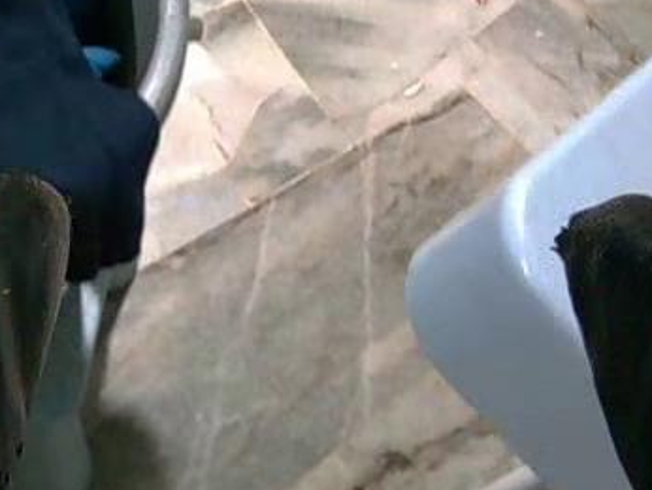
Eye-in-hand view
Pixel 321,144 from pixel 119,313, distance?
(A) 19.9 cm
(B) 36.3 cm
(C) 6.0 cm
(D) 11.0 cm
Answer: B
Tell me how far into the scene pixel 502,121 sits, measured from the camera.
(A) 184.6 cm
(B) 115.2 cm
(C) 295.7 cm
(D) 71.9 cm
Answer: B
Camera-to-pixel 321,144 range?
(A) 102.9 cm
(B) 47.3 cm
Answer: A
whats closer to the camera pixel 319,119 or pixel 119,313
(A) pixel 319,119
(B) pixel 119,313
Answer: B
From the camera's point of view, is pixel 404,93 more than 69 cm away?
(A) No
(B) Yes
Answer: B
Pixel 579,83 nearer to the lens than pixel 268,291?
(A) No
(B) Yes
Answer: A
